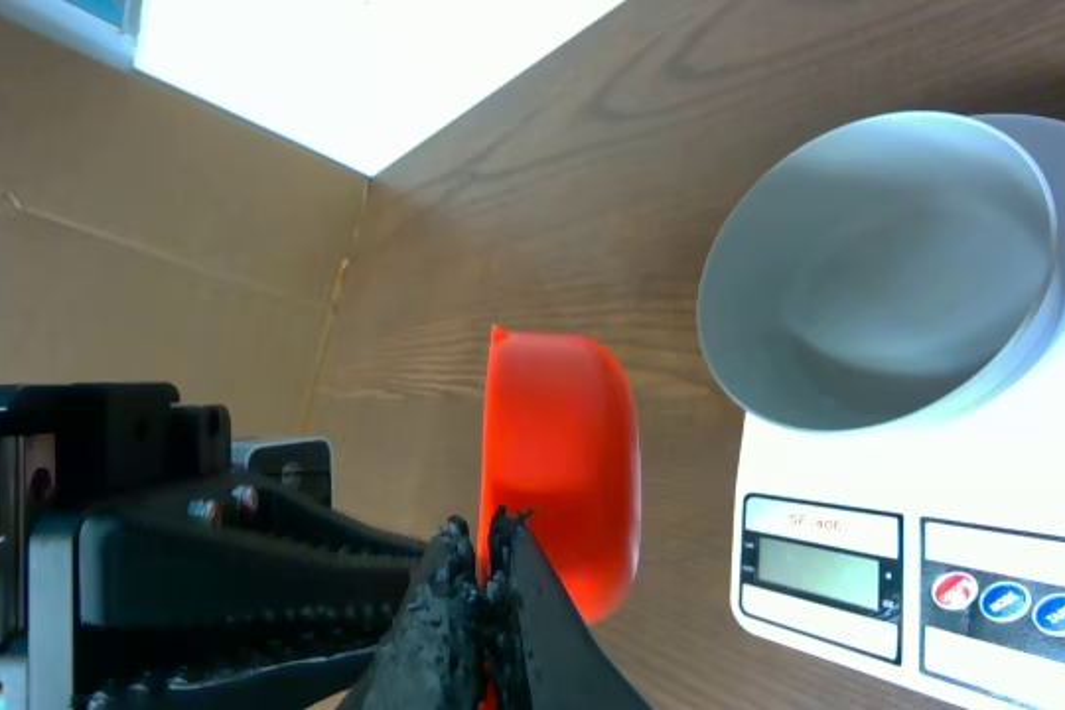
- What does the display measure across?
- 2.0 centimeters.
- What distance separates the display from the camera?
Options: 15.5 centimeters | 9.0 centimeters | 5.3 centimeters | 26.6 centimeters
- 26.6 centimeters
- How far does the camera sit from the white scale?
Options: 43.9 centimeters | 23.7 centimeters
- 23.7 centimeters
